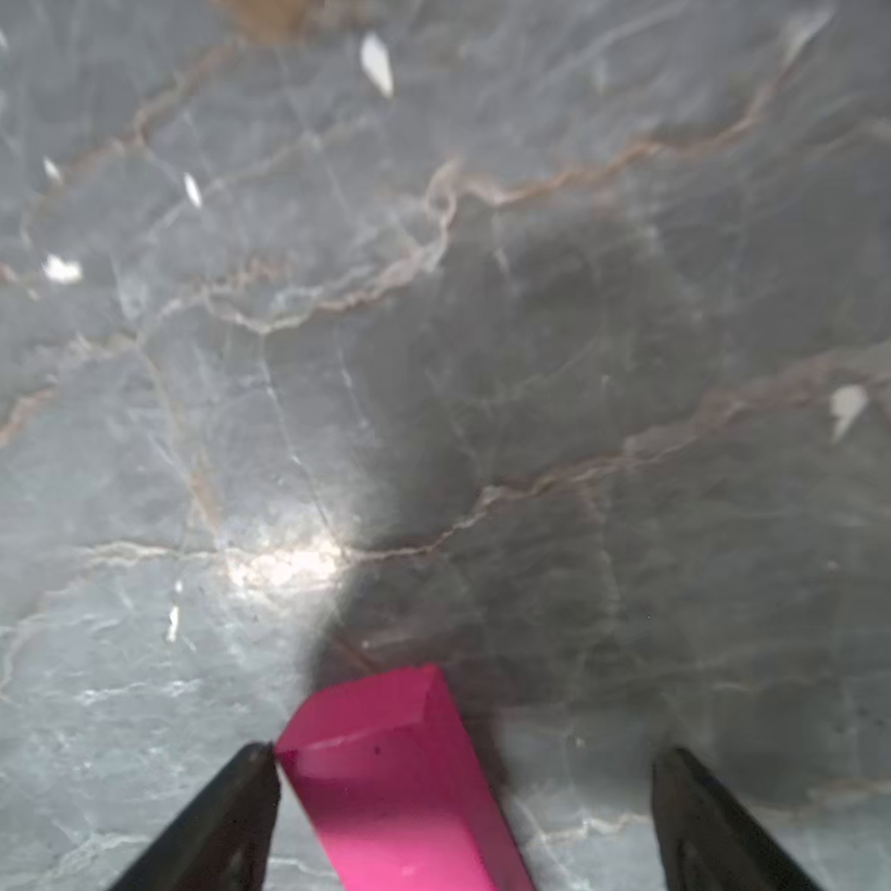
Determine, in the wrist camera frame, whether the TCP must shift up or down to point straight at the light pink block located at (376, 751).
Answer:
up
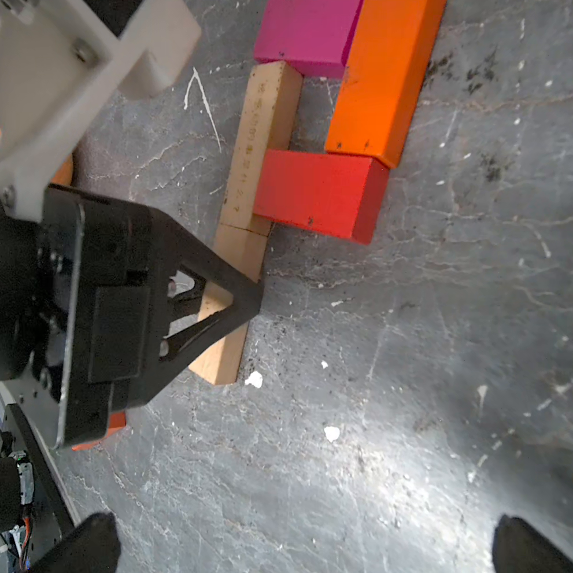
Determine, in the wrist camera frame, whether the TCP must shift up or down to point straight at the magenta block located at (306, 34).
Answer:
up
